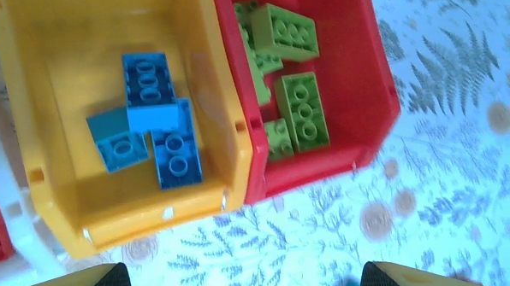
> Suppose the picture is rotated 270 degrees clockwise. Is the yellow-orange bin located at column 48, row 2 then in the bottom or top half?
bottom
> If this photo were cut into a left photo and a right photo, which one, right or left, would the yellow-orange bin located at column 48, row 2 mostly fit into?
left
